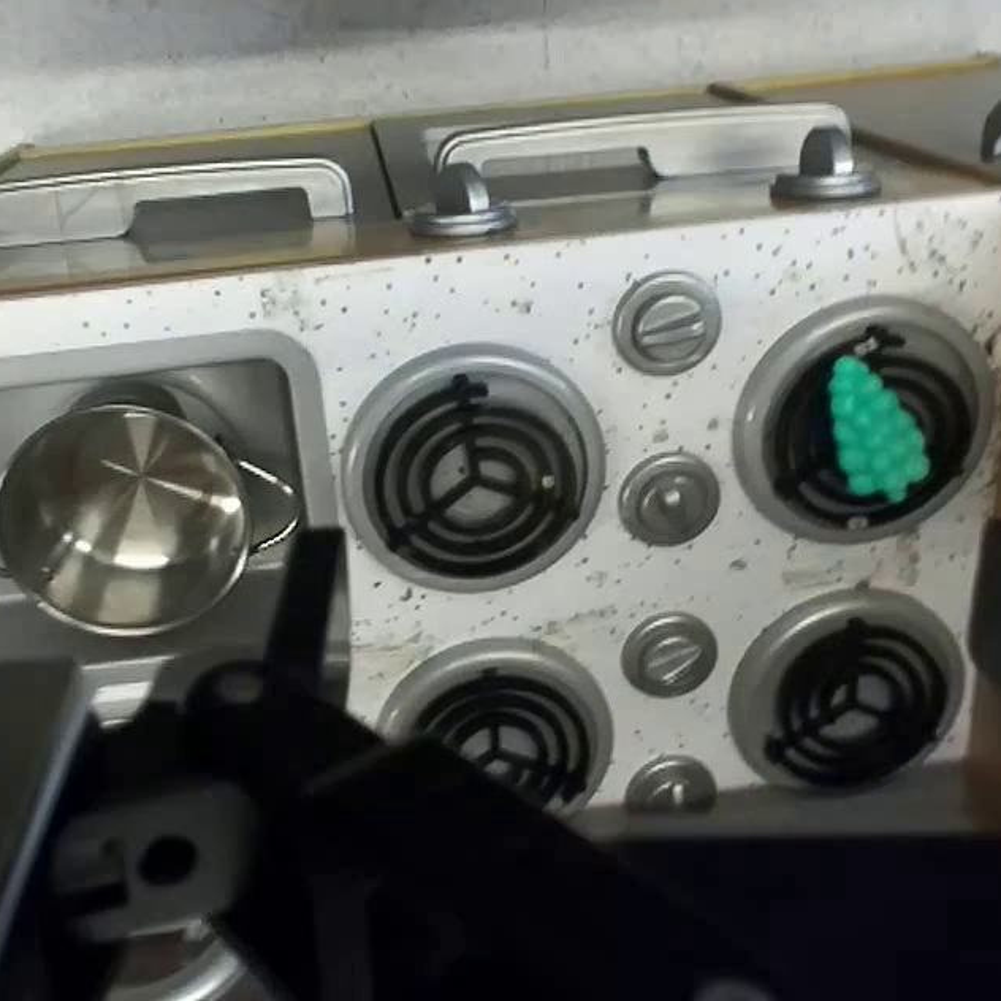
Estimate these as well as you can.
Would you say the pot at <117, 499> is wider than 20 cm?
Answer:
No
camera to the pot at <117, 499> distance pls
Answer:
Approximately 0.599 m
